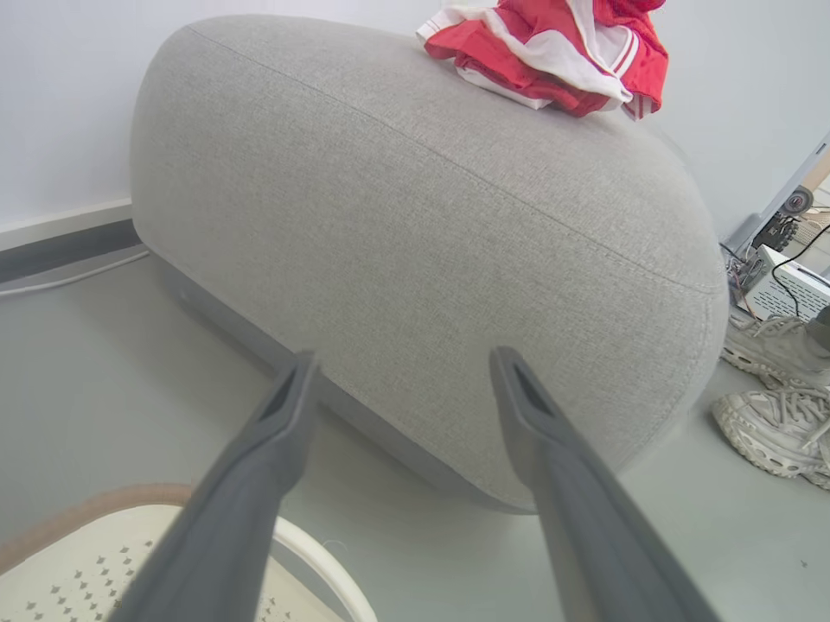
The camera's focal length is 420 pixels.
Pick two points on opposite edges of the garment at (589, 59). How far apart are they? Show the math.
Real size ≈ 19.5 cm
Edge pixels: (454, 59), (667, 59)
Size in the image = 667 − 454 = 213 px
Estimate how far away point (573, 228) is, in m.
0.27
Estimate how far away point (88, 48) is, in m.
0.43
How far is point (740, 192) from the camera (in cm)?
133.6
